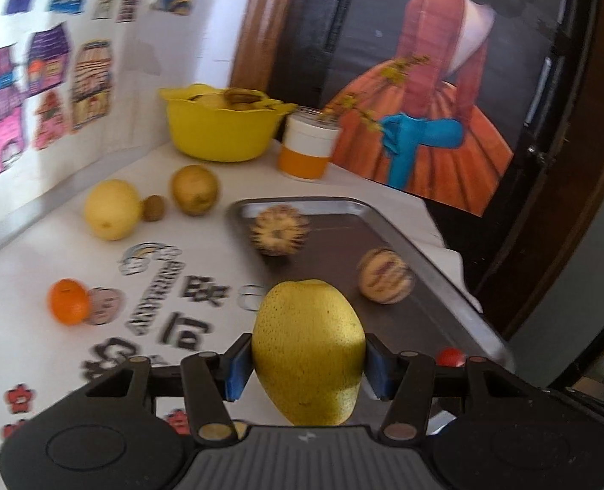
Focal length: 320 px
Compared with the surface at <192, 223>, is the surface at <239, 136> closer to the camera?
No.

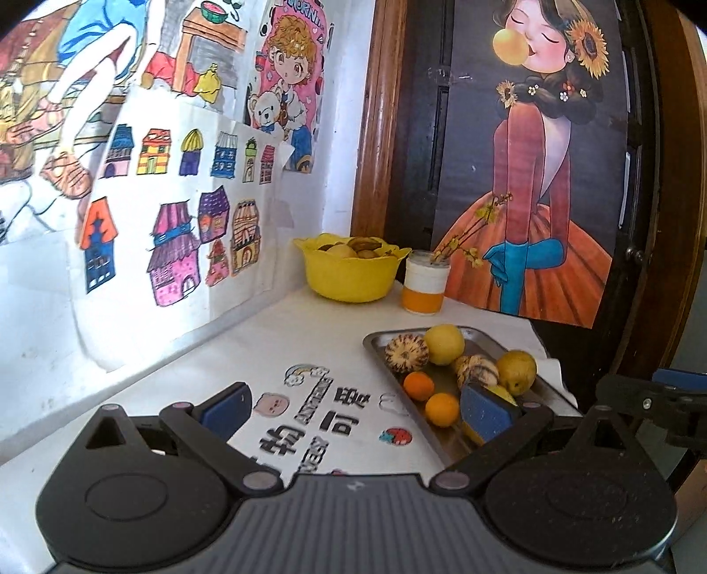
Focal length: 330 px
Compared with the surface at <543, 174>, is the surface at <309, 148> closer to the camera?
Yes.

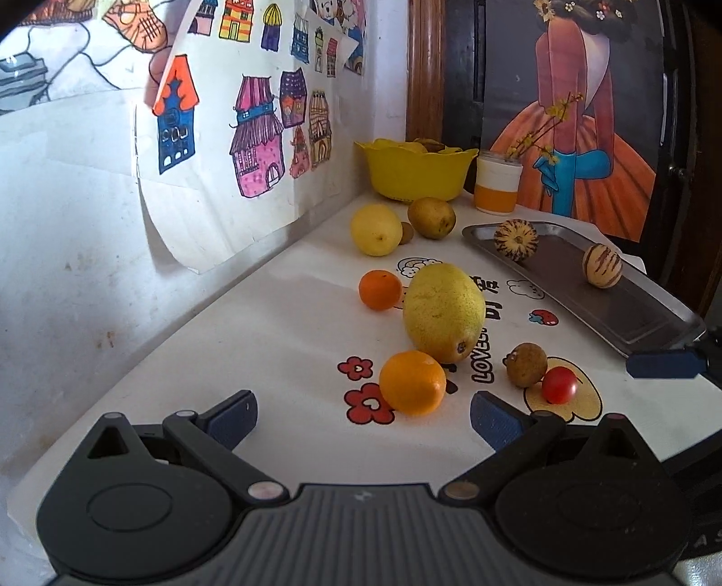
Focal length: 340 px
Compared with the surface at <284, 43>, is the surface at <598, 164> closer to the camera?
No.

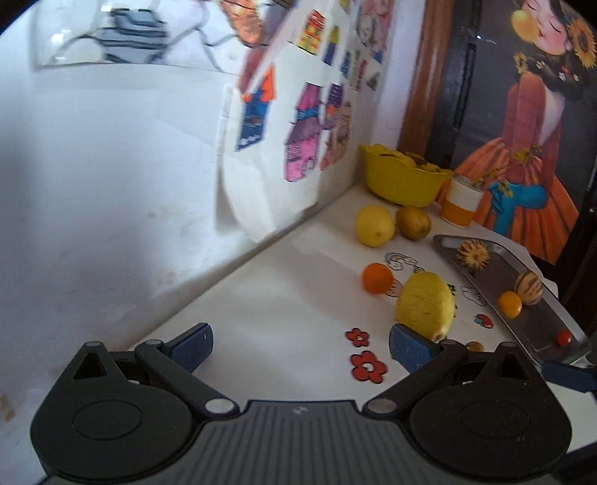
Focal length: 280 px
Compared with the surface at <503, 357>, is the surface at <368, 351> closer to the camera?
No.

